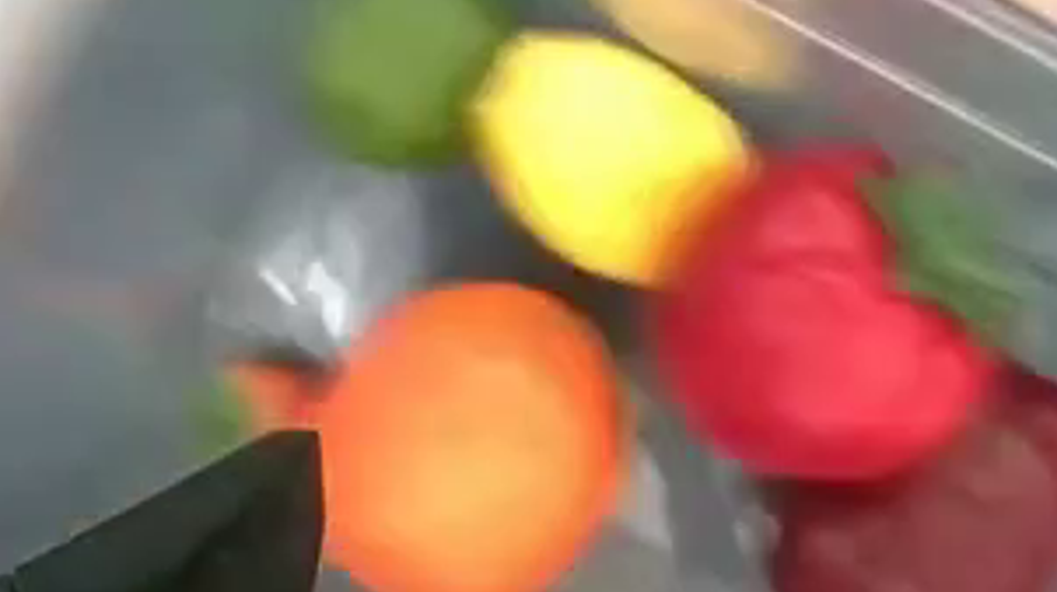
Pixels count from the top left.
Input: What's the yellow lemon's width? Use cm. Number only.
Output: 6.0
Input: How much distance separates the camera from the yellow lemon? Use cm. Number only.
Output: 25.0
